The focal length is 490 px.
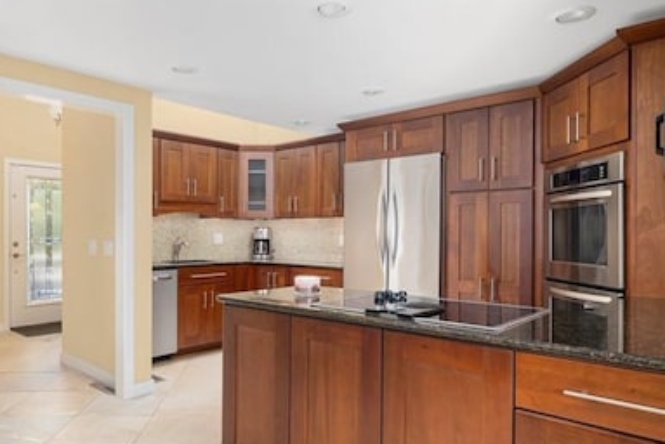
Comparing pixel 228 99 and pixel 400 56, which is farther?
pixel 228 99

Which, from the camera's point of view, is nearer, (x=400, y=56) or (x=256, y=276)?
(x=400, y=56)

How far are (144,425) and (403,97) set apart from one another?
3.01 metres

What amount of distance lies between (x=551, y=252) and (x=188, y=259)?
3.71m

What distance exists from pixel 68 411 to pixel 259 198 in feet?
9.50

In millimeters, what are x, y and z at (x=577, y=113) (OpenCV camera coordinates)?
(1504, -665, 3149)

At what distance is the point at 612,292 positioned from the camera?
9.05 feet

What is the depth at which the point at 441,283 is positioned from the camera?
3992 millimetres

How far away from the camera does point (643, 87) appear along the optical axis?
264 centimetres

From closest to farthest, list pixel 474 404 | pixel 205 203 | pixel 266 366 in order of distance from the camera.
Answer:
1. pixel 474 404
2. pixel 266 366
3. pixel 205 203

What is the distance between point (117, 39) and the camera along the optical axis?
266 centimetres

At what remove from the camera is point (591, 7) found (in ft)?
7.89

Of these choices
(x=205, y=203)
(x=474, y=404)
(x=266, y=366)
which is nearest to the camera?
(x=474, y=404)

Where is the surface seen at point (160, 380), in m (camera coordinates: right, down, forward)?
(-1.45, 1.33, 3.95)

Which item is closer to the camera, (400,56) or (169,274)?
(400,56)

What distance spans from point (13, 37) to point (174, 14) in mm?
1033

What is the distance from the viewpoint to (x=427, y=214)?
4.07m

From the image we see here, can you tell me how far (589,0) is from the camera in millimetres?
2336

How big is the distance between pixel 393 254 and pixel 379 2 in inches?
91.2

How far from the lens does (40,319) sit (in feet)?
19.8

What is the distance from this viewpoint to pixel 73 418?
308cm

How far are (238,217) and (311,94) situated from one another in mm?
2119

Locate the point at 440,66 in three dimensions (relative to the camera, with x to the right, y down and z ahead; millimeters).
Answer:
(674, -984, 3198)
